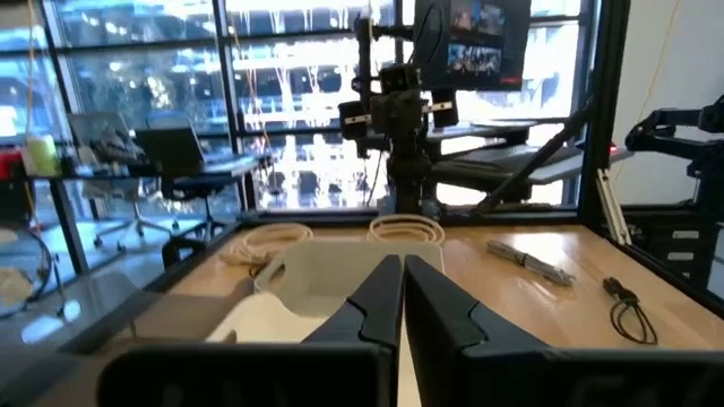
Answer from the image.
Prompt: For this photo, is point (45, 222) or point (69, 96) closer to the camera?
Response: point (45, 222)

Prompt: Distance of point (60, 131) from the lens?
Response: 339cm

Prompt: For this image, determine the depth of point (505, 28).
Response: 131cm

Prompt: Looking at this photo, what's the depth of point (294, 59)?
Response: 323cm

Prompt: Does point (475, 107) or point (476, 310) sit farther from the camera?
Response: point (475, 107)

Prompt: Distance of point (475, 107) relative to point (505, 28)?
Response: 191cm

